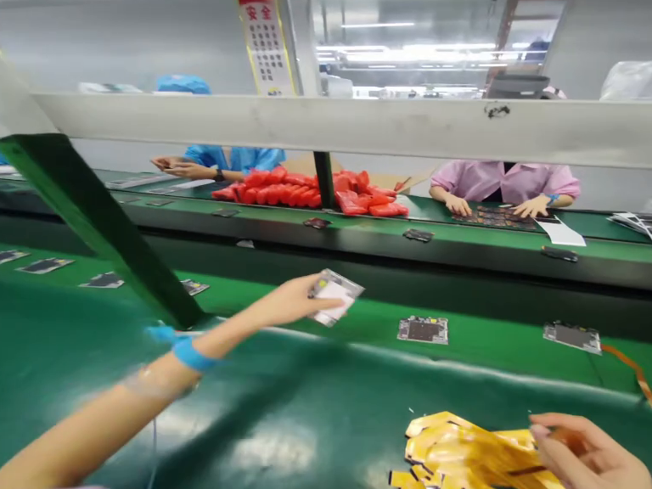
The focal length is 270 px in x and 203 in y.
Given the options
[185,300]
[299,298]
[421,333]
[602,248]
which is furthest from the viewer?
[602,248]

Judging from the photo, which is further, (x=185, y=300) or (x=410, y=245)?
(x=410, y=245)

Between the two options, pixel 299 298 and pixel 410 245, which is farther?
pixel 410 245

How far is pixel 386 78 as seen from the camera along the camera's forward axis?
185.6cm

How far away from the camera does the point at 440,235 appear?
0.80 metres

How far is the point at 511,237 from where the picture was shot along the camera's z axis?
0.74 m

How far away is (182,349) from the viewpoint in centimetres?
34.1

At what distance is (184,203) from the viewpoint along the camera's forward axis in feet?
4.10

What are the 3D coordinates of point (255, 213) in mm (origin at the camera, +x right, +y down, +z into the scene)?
(-250, -150, 1092)

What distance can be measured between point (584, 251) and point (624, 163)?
752 mm

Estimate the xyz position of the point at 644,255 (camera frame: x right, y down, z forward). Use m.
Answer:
(0.925, 0.041, 0.590)

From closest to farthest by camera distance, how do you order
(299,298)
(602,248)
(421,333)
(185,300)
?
(299,298) → (421,333) → (185,300) → (602,248)

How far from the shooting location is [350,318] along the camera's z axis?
53.0cm

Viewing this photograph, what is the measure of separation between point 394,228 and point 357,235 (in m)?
0.13

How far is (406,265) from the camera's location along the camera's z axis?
2.231 feet

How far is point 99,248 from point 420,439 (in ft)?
1.76

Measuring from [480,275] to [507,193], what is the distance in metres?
0.67

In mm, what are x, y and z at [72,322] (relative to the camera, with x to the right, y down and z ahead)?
(-524, 224, 690)

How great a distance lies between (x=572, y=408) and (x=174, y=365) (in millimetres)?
538

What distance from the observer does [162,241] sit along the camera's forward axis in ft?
3.04

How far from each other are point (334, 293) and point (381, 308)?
0.19 meters

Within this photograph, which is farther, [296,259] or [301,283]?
[296,259]

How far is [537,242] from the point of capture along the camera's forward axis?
0.70 meters
